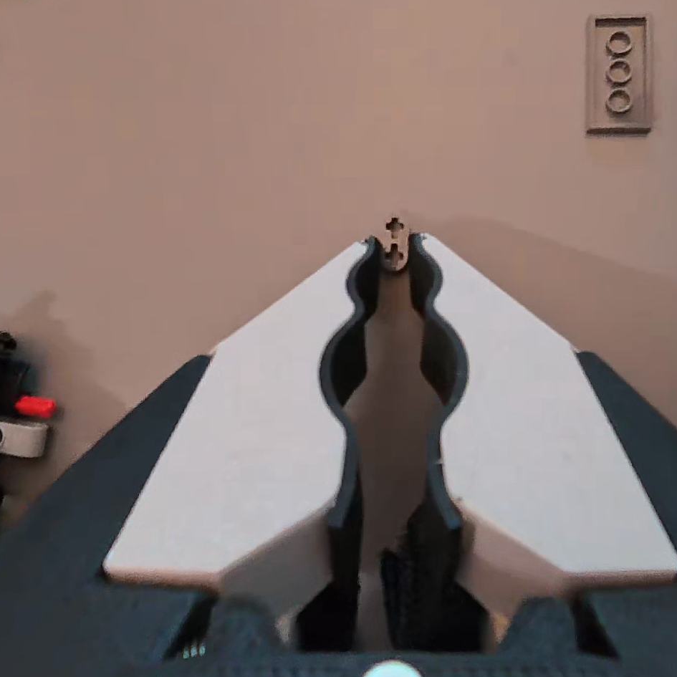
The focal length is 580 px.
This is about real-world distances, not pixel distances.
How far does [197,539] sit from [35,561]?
0.69 inches

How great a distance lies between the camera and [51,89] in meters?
0.180

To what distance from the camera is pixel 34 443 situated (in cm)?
16.6

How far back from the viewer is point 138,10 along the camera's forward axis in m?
0.175

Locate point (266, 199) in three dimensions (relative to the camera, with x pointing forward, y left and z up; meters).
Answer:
(0.163, 0.019, 0.040)

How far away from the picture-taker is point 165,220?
6.65 inches

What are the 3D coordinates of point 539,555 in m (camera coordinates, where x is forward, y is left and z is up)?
(0.064, -0.023, -0.024)

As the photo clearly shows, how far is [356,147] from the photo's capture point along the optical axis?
157mm

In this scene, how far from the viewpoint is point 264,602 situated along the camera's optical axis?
0.233 ft

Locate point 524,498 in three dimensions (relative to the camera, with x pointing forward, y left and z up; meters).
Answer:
(0.070, -0.023, -0.019)

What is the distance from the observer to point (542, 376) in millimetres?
87

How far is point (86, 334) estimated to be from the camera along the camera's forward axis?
6.78 inches

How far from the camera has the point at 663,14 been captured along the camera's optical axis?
0.140 meters
